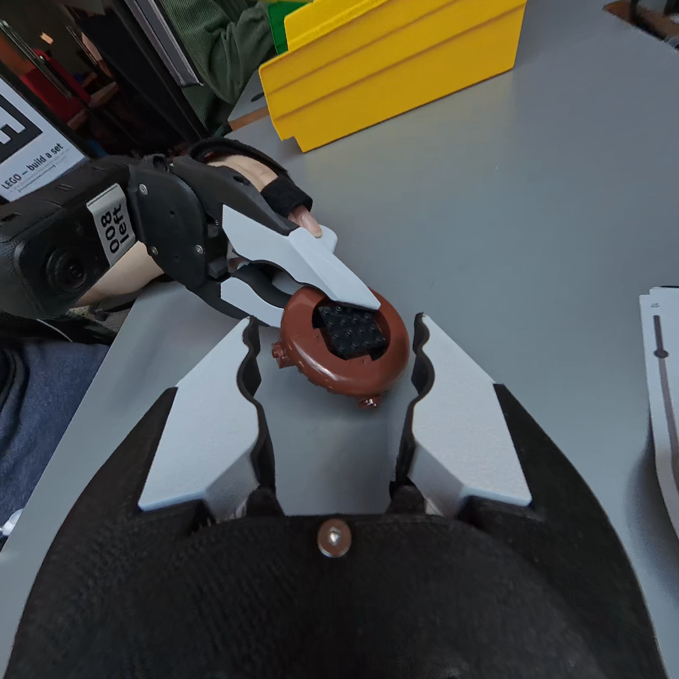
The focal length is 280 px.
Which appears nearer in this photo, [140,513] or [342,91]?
[140,513]

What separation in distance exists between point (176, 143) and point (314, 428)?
3.072m

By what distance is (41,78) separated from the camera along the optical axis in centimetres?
185.8

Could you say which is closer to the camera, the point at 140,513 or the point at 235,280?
the point at 140,513

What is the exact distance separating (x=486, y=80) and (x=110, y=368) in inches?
20.77

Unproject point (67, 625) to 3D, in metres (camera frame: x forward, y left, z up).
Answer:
(0.044, 0.042, -0.044)

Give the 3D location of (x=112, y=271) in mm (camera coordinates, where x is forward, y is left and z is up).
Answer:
(320, 255, 76)

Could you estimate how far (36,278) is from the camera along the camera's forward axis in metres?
0.122

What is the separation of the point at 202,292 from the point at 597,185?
29.3 cm

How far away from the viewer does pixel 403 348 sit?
0.514 ft

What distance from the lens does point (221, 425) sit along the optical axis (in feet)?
0.249

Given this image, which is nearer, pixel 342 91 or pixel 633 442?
pixel 633 442

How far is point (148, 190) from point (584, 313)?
26.0 cm

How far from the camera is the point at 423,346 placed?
10.6 cm

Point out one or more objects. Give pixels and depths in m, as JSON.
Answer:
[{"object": "yellow bin", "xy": [386, 66], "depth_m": 0.317}, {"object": "booklet", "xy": [661, 367], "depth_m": 0.137}, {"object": "black studded plate", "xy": [352, 330], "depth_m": 0.153}]

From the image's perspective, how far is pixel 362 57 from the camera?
311mm

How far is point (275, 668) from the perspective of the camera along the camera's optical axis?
0.123 feet

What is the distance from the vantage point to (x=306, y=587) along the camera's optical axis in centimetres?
4.4
